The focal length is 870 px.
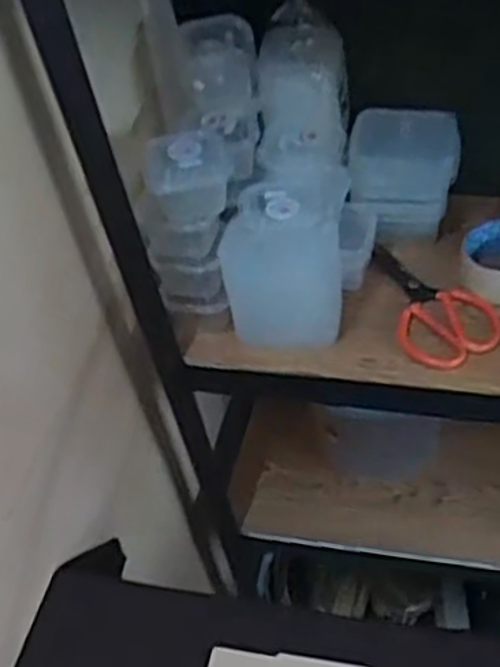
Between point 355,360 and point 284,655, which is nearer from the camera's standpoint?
point 284,655

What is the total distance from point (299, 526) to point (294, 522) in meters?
0.010

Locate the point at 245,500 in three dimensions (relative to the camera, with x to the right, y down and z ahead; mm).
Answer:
(-7, 244, 1255)

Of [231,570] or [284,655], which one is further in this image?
[231,570]

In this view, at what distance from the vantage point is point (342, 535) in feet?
3.828

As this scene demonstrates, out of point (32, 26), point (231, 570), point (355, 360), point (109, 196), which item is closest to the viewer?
point (32, 26)

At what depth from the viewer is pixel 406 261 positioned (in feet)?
3.126

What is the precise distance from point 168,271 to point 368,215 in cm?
24.3

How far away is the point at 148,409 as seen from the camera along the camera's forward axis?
109.5cm

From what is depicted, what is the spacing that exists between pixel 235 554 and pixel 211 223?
0.645 metres

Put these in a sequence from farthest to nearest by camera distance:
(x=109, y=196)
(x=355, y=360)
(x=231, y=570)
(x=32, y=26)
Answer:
(x=231, y=570) → (x=355, y=360) → (x=109, y=196) → (x=32, y=26)

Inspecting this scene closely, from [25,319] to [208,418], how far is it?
0.273m

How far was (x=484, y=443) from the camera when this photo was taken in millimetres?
1179

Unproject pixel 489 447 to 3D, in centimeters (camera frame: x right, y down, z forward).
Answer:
(33.2, 15.8, 117.6)

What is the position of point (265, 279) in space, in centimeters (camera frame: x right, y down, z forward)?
(1.6, -5.0, 84.0)

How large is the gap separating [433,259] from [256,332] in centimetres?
22.1

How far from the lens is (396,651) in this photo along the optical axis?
73.6 centimetres

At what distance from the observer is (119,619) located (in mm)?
754

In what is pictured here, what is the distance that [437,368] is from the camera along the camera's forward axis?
0.869 meters

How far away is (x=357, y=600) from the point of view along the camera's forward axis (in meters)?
1.387

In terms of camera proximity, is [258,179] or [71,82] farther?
[258,179]

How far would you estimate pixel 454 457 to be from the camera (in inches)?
46.69

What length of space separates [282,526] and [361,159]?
524mm
